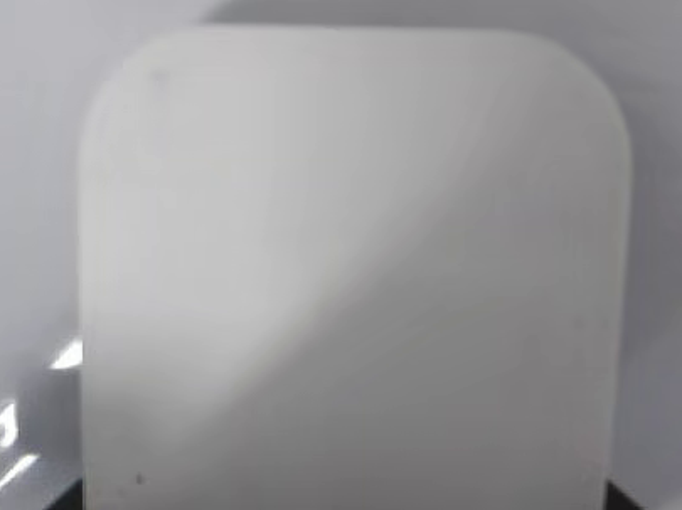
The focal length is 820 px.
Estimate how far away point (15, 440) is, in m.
0.140
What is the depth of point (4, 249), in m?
0.133
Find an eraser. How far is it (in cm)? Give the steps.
Position in the image: (349, 361)
Edges: (81, 402), (613, 402)
Apparent span = 613 - 81 = 532 px
True span: about 5.9 cm
Depth = focal length * true span / apparent span = 820 * 5.9 / 532 = 9.1 cm
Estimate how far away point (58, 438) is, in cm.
14.0
